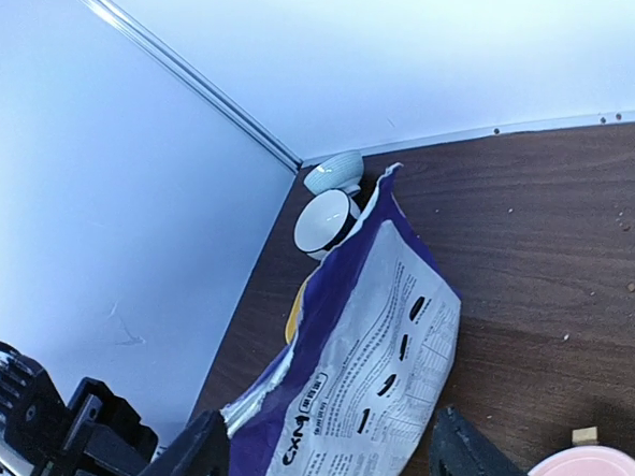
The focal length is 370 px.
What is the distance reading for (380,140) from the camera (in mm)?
674

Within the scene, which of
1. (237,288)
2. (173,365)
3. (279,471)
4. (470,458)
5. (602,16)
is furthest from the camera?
(237,288)

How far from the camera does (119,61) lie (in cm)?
59.0

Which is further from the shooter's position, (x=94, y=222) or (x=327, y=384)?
(x=94, y=222)

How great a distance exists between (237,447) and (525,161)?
47.2 centimetres

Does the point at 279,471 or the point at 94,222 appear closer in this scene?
the point at 279,471

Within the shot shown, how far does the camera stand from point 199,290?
717 mm

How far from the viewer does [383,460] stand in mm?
245

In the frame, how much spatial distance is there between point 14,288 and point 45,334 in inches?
3.90

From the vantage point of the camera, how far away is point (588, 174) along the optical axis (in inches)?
14.06

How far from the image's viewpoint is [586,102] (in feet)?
1.26

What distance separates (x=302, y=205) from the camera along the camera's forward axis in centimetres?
74.1

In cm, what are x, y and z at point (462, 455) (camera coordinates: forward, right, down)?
(7.0, 3.3, 5.0)

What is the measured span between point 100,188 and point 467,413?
0.67 metres

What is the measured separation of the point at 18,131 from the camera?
46.9 cm

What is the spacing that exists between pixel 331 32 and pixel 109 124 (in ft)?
1.43

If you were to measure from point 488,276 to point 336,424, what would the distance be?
284 millimetres

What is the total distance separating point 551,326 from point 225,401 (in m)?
0.53

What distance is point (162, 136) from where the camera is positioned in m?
0.66

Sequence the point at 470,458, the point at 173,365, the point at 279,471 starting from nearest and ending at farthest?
the point at 470,458 → the point at 279,471 → the point at 173,365

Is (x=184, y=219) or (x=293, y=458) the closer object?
(x=293, y=458)

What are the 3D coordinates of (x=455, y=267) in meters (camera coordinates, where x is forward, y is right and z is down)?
(0.434, 0.172, 0.037)

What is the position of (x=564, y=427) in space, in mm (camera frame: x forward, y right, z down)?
(254, 230, 178)
